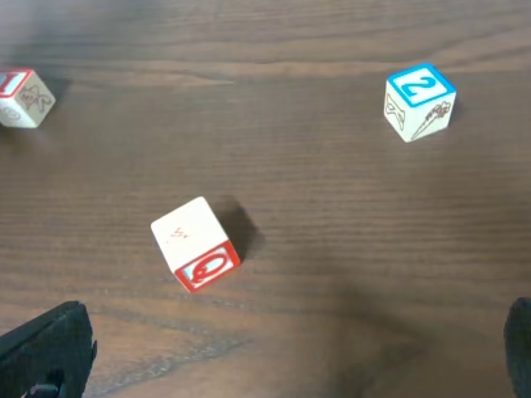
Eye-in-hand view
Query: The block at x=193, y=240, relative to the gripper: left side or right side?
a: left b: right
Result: a
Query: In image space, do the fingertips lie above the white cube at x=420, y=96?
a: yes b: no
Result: b
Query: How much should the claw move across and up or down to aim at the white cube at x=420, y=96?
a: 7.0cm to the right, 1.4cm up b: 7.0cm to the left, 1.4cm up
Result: a
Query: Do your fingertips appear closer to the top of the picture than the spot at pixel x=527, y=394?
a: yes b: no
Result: a
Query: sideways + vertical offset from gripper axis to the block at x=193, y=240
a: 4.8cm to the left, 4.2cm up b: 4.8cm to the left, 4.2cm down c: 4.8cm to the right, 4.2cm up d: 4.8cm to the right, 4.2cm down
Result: b
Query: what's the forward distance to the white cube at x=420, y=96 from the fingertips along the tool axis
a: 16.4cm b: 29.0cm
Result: a
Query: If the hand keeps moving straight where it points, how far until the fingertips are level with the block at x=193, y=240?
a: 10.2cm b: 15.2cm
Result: a
